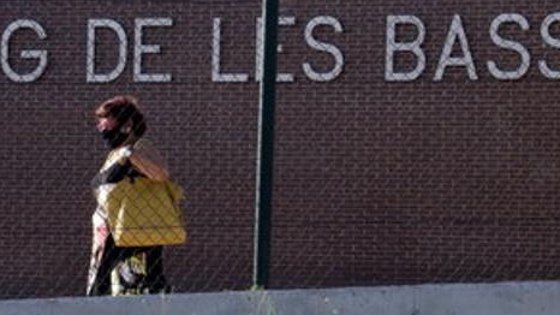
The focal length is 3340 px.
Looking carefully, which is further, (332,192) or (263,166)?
(332,192)

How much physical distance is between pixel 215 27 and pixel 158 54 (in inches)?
37.3

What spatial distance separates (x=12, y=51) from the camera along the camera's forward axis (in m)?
41.7

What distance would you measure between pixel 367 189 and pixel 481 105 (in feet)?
6.73

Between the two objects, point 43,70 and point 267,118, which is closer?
point 267,118

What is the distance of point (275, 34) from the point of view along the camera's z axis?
16.2 meters

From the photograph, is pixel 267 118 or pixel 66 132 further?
pixel 66 132

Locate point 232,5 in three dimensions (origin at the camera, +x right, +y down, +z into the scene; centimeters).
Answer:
(-57, -183, 4027)

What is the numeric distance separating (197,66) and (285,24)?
1.43m

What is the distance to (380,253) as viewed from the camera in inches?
1578

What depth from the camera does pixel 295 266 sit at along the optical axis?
4057cm

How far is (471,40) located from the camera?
127 feet

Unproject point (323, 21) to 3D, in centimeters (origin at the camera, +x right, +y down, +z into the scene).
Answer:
(52, -163, 3991)

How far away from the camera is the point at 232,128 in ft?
133

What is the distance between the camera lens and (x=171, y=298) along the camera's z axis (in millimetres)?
15803

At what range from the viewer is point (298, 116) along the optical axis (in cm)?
4025

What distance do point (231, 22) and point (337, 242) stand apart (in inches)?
116

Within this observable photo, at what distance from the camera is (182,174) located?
40.6m

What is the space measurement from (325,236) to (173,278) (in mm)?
2002

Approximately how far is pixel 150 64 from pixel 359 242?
11.4 feet

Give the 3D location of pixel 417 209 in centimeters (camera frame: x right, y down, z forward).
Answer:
(163, 62, 3961)
